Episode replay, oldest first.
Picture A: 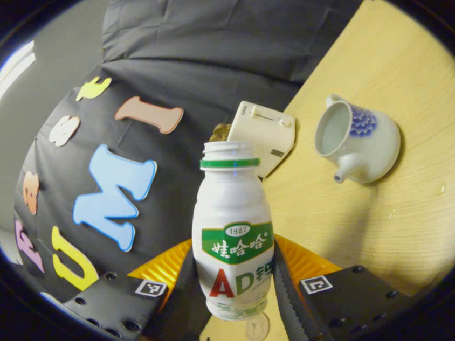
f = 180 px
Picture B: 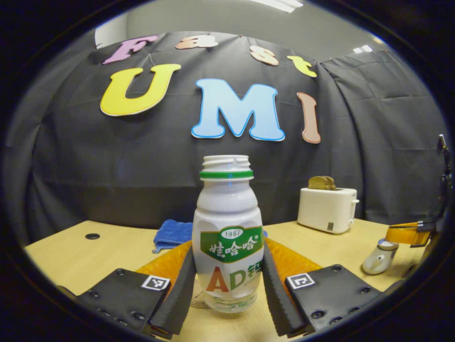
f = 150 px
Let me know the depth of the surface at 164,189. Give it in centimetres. 48.0 cm
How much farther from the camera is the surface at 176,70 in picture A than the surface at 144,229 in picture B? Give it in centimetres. 22.6 cm
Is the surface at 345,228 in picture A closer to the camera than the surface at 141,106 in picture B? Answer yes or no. Yes
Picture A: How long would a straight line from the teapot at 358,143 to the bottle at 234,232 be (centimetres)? 13.1 cm
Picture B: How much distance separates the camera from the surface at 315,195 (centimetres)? 48.2 cm
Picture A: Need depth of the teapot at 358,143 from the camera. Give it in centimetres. 11.8 cm
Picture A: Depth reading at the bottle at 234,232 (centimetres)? 9.1 cm
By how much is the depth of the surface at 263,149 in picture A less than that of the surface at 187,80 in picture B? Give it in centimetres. 9.0 cm
